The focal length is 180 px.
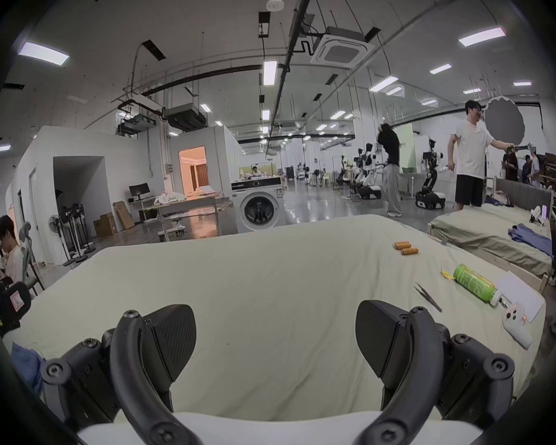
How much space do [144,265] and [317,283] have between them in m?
0.782

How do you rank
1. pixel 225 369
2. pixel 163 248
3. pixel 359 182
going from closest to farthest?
pixel 225 369 → pixel 163 248 → pixel 359 182

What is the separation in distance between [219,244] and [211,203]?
1341mm

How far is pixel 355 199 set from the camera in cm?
468.9

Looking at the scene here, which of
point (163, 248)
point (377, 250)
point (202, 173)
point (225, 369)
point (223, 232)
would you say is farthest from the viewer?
point (202, 173)

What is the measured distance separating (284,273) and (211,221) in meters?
3.843

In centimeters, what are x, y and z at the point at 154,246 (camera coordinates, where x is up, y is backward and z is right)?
(-15.0, -92.9, -76.0)

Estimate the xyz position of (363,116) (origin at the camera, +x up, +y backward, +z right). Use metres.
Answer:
(4.144, -5.697, 3.323)

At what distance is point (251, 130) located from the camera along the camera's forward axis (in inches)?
328.57

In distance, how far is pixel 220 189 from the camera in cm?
667.8

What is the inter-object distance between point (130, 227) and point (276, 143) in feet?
22.418

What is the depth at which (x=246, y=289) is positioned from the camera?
0.496 meters

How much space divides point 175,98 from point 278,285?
8.947 metres

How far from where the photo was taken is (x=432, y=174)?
2869mm

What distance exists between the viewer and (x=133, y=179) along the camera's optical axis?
15.629 feet

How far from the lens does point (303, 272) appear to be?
55.2cm

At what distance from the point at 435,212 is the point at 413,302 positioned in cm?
376.6

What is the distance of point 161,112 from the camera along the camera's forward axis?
4751 millimetres

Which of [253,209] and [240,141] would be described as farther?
[240,141]

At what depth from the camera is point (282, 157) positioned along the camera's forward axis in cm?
785.5

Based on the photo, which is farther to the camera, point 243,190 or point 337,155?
point 337,155

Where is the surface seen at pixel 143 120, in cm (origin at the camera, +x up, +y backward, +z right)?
(333.4, -416.0, -442.9)
